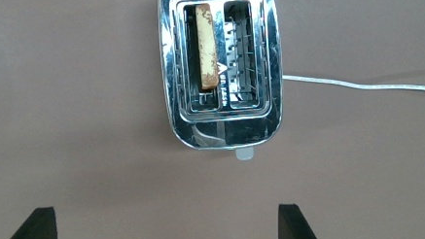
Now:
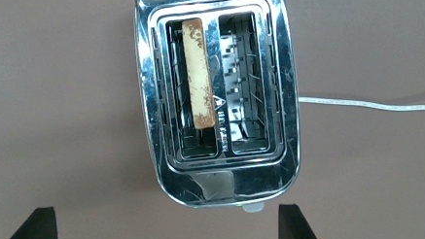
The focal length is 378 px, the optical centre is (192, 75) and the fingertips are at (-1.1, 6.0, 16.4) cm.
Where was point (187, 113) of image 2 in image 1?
[195, 80]
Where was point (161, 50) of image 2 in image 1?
[179, 27]
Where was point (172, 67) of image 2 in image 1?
[187, 41]
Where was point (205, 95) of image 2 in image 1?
[212, 59]
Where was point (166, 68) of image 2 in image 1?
[182, 41]
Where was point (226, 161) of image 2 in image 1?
[225, 114]
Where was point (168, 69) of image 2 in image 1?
[184, 42]
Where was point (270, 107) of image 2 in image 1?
[260, 73]
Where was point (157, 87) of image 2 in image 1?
[174, 55]
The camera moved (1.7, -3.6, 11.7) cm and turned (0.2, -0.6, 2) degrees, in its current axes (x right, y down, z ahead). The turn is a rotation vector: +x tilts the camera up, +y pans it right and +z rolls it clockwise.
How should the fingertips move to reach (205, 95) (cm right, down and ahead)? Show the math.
In image 1: (212, 59)
Lens distortion: small
Corrected for the turn = (212, 59) rotated by (-0.2, 0.6, -2) degrees = (215, 60)
Disparity in y = 60 − 95 = -35 px
Pixels from centre = 60 − 75 = -15 px
Depth = (focal length × move down − pixels from centre × move ahead) / disparity = (378 × (-3.6) − (-15) × 11.7) / (-35) = (-1360.8 − (-175.5)) / (-35) = -1185.3 / (-35) = 33.9 cm
Right of the camera = (x − centre x) × depth / focal length = (205 − 192) × 33.9 / 378 = 1.2 cm
Down from the camera = (y − centre y) × depth / focal length = (95 − 75) × 33.9 / 378 = 1.8 cm
Offset = (right, down, depth) − fingertips = (1.2, 1.8, 33.9) − (-1.1, 6.0, 16.4) = (2.3, -4.2, 17.5) cm
Is that point where the fingertips would close? no
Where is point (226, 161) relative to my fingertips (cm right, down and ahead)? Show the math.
In image 1: (225, 114)
Lens distortion: small
Corrected for the turn = (225, 114) rotated by (-0.2, 0.6, -2) degrees = (230, 114)
Disparity in y = 114 − 161 = -47 px
Pixels from centre = 114 − 75 = 39 px
Depth = (focal length × move down − pixels from centre × move ahead) / disparity = (378 × (-3.6) − 39 × 11.7) / (-47) = (-1360.8 − 456.3) / (-47) = -1817.1 / (-47) = 38.7 cm
Right of the camera = (x − centre x) × depth / focal length = (226 − 192) × 38.7 / 378 = 3.5 cm
Down from the camera = (y − centre y) × depth / focal length = (161 − 75) × 38.7 / 378 = 8.8 cm
Offset = (right, down, depth) − fingertips = (3.5, 8.8, 38.7) − (-1.1, 6.0, 16.4) = (4.6, 2.8, 22.3) cm
Is that point where the fingertips would close? no
